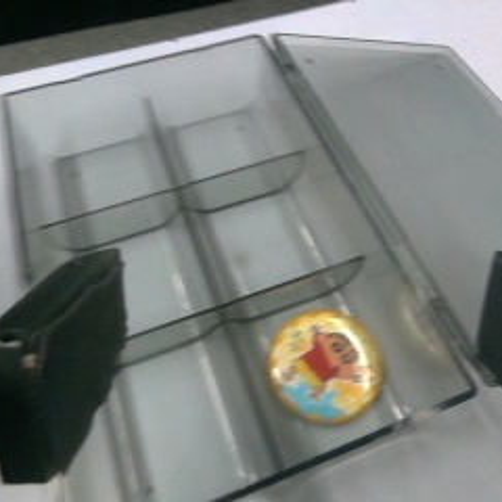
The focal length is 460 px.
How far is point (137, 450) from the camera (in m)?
0.167
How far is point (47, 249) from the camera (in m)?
0.188
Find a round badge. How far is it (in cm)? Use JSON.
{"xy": [327, 364], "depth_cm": 17.7}
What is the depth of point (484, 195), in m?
0.227
